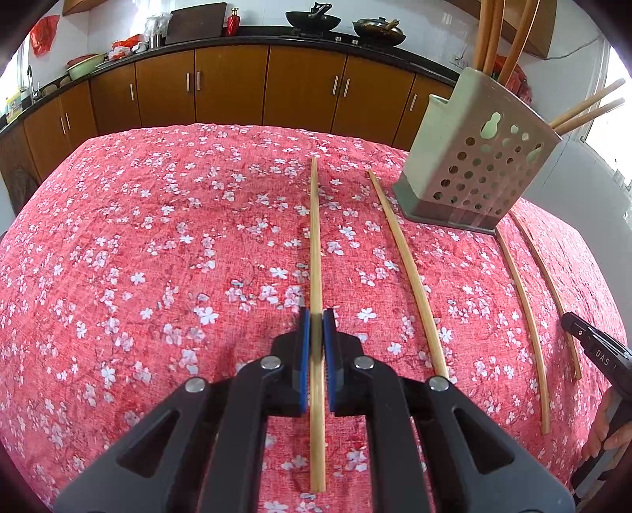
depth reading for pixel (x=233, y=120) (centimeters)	109.5
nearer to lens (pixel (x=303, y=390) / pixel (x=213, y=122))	pixel (x=303, y=390)
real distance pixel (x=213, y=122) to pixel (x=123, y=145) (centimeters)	108.3
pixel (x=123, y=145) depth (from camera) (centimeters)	21.9
